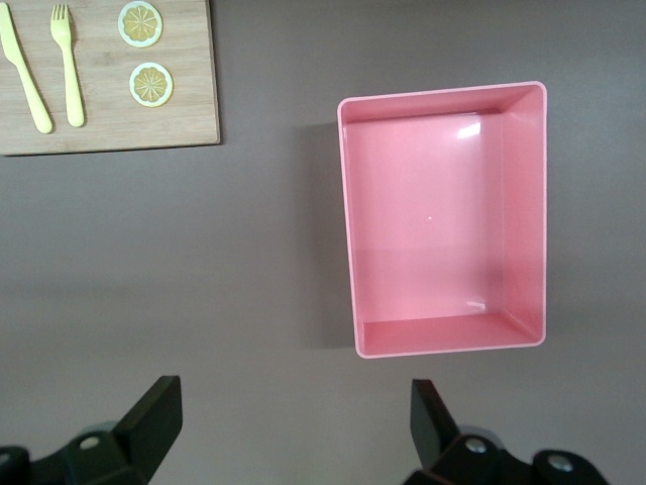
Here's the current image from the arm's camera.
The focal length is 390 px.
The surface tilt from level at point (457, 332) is 88 degrees.
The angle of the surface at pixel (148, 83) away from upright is 89 degrees.
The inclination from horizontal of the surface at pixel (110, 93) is 1 degree.
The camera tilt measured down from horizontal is 81 degrees.
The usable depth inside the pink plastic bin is 9.8 cm.
